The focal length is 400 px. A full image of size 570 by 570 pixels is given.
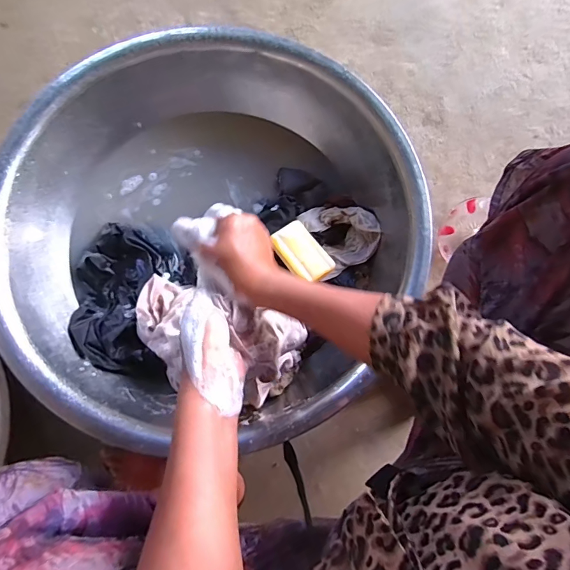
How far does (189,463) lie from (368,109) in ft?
1.877

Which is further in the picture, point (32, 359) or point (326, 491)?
point (326, 491)

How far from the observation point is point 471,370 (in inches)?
12.10

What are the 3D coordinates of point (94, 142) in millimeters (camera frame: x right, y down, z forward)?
(-343, -259, 718)

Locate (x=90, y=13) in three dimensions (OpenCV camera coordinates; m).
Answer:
(-0.437, -0.614, 0.871)

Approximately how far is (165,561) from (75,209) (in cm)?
61.3

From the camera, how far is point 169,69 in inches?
27.19

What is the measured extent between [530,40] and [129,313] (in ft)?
3.580

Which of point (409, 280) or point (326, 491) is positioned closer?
point (409, 280)

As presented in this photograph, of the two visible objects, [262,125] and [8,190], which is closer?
[8,190]

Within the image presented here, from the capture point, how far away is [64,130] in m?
0.669

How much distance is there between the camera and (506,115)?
862mm

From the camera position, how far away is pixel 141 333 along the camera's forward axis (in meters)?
0.654

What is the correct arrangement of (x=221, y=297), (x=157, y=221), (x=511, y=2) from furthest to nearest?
(x=511, y=2)
(x=157, y=221)
(x=221, y=297)

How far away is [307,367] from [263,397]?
10.2 cm

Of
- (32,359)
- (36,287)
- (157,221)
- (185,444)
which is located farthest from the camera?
(157,221)

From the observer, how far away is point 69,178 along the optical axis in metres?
0.708

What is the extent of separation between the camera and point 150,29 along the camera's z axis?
89.8cm

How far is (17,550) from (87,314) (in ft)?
1.321

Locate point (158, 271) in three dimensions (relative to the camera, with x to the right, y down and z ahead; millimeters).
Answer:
(-219, -27, 706)

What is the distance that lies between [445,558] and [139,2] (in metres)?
1.133

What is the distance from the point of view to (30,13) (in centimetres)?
88.8

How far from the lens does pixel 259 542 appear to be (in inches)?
15.84
